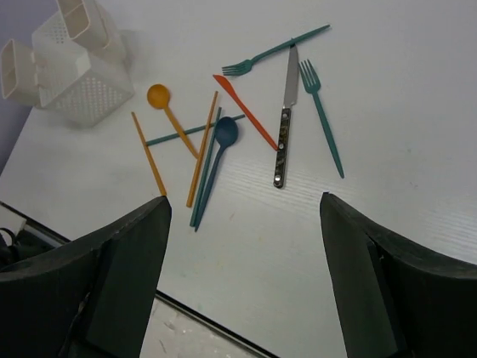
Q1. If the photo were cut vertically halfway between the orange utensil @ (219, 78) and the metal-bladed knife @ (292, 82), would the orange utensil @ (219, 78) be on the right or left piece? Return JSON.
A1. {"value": "left"}

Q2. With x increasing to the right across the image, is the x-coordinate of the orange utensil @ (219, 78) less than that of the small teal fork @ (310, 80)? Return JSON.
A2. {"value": "yes"}

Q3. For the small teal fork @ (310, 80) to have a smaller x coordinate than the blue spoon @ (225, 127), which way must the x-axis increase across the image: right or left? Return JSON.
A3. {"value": "left"}

